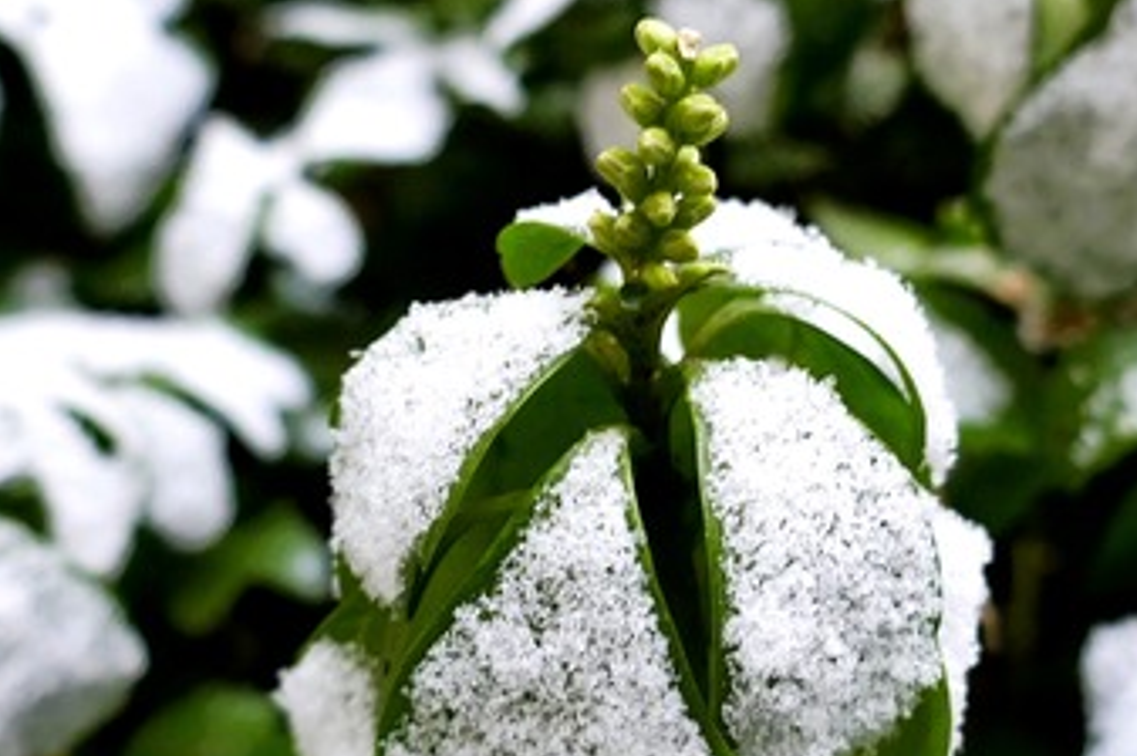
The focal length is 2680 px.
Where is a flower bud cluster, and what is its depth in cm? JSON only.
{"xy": [666, 156], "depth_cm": 22.9}
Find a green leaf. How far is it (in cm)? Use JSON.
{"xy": [818, 359], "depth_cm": 24.2}
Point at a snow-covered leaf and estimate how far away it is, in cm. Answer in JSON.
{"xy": [1111, 153], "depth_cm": 33.7}
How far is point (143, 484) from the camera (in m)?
0.36
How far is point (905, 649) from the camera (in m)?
0.24
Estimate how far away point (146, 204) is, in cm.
42.6
